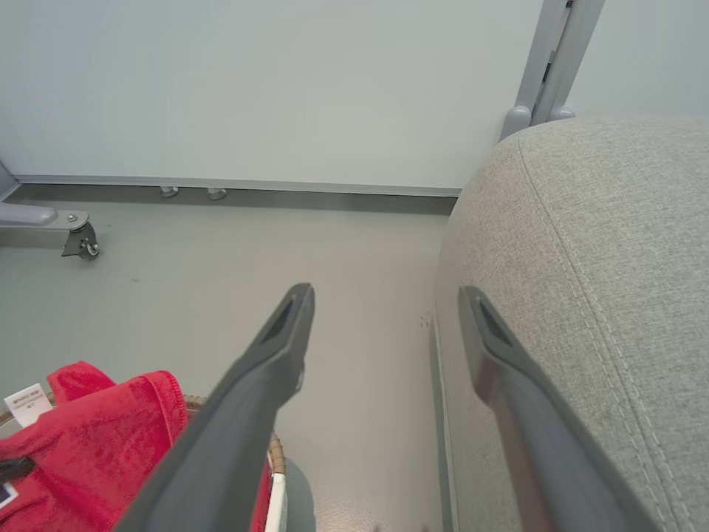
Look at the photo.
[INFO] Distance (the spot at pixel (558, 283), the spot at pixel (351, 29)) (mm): 430
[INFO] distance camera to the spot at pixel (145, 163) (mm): 643
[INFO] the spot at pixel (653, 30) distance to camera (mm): 420
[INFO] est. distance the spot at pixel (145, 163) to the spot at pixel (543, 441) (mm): 736
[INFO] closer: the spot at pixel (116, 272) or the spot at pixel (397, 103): spot at pixel (397, 103)
